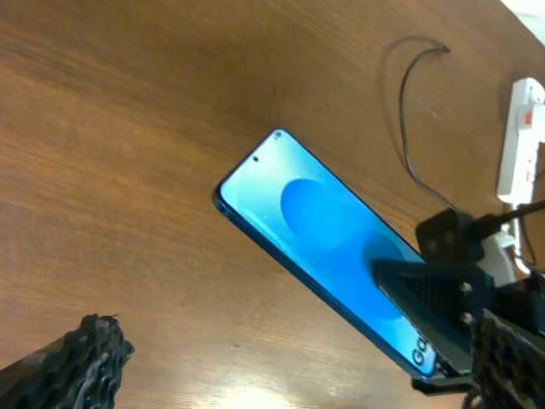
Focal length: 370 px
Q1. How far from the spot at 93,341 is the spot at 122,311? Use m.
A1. Roughly 0.268 m.

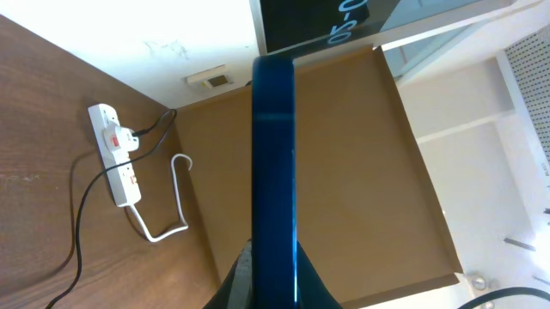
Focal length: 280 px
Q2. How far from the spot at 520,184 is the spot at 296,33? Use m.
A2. Roughly 2.369 m.

